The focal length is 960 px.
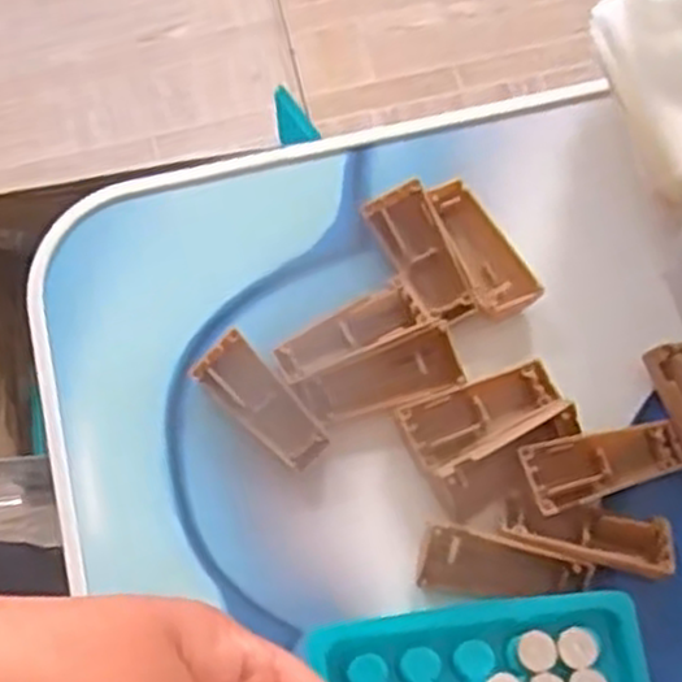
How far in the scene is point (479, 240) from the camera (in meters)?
0.333

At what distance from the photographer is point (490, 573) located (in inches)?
11.95

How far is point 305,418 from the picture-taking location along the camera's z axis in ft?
1.005

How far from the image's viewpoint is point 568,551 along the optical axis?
0.289 meters

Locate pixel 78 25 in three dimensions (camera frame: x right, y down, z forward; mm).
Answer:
(-265, -317, 972)

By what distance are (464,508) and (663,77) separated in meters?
0.153

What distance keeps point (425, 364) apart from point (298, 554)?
0.244 ft

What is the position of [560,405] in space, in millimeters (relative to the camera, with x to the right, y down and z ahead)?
(68, 21, 307)

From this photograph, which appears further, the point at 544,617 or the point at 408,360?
the point at 408,360

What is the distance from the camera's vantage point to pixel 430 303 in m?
0.324

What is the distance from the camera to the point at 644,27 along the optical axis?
0.321m

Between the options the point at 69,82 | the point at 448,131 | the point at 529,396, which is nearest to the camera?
the point at 529,396

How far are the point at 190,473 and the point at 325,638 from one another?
7.1cm

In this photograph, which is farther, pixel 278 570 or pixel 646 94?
pixel 646 94

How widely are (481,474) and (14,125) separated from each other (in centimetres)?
78.2

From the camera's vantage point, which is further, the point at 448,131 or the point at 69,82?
the point at 69,82

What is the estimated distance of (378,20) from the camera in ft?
3.306

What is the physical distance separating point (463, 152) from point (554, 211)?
0.124 ft

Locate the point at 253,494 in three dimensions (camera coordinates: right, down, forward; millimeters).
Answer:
(-28, 50, 307)

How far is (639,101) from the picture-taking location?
0.333 meters

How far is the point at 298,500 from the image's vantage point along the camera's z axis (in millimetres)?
304

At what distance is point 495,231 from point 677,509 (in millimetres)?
107

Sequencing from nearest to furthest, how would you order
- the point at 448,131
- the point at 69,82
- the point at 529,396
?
the point at 529,396
the point at 448,131
the point at 69,82
